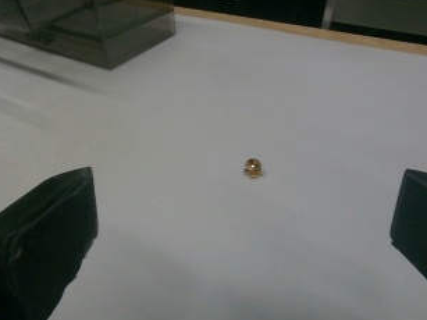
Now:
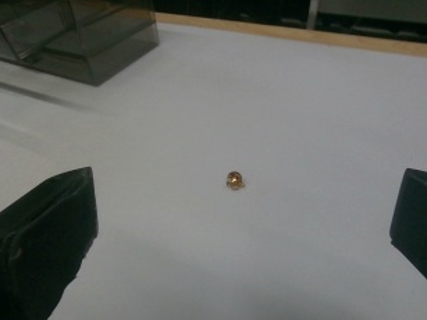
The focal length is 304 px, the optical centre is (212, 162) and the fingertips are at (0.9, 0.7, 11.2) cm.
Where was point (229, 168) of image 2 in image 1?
[246, 155]
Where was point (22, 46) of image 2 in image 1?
[37, 19]
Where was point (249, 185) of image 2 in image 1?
[268, 175]
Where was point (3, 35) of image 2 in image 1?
[19, 5]
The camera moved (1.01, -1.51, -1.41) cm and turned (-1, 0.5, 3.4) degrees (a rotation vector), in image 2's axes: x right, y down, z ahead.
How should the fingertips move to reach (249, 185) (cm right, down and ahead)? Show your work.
Same point in image 1: (268, 175)
Lens distortion: small
Corrected for the turn = (268, 175) rotated by (1, -0.5, -3.4) degrees = (266, 166)
Shift in y = 166 - 185 = -19 px
Pixels from centre = 166 - 162 = 4 px
Depth = (focal length × move down - pixels from centre × move ahead) / shift = (304 × (-1.51) - 4 × (-1.41)) / (-19) = (-459.04 - (-5.64)) / (-19) = -453.4 / (-19) = 23.9 cm
Right of the camera = (x - centre x) × depth / focal length = (249 - 212) × 23.9 / 304 = 2.9 cm
Down from the camera = (y - centre y) × depth / focal length = (185 - 162) × 23.9 / 304 = 1.8 cm
From the fingertips = (right, down, depth) - fingertips = (2.9, 1.8, 23.9) - (0.9, 0.7, 11.2) = (2.0, 1.1, 12.7) cm
Would closing now pinch that exact spot? no
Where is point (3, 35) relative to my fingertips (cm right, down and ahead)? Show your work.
Same point in image 1: (19, 5)
Lens distortion: small
Corrected for the turn = (19, 5) rotated by (1, -0.5, -3.4) degrees = (4, 9)
Shift in y = 9 - 35 = -26 px
Pixels from centre = 9 - 162 = -153 px
Depth = (focal length × move down - pixels from centre × move ahead) / shift = (304 × (-1.51) - (-153) × (-1.41)) / (-26) = (-459.04 - 215.73) / (-26) = -674.77 / (-26) = 26.0 cm
Right of the camera ≈ -18.1 cm
Down from the camera ≈ -11.0 cm
From the fingertips = (right, down, depth) - fingertips = (-18.1, -11.0, 26.0) - (0.9, 0.7, 11.2) = (-19.0, -11.7, 14.8) cm
Would closing now pinch that exact spot? no
